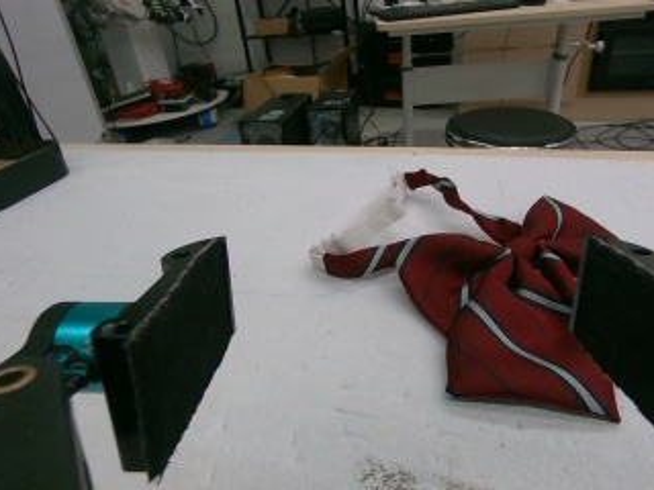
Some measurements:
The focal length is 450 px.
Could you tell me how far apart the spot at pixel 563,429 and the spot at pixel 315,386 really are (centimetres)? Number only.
9.2

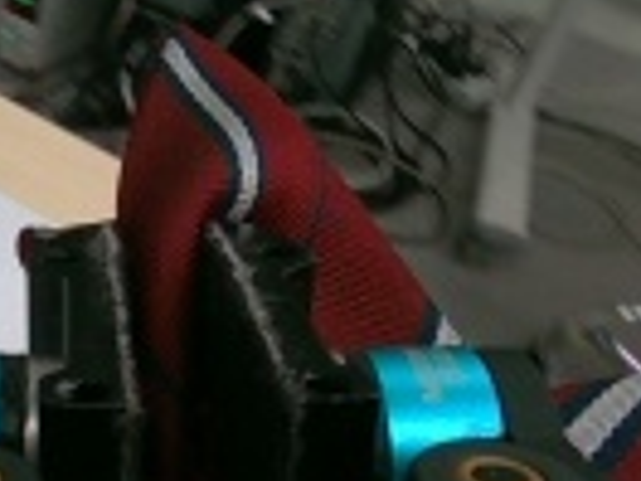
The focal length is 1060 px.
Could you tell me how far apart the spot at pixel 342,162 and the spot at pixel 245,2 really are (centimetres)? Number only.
28.5

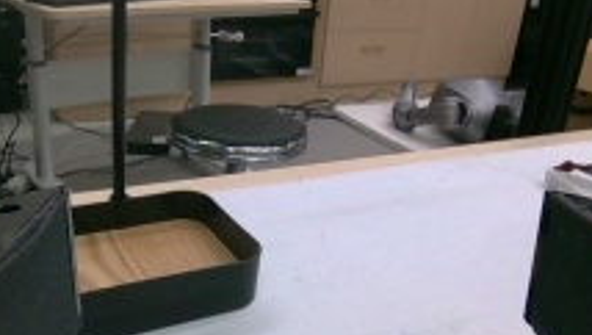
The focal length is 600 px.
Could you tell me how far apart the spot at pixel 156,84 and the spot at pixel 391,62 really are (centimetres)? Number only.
160.6

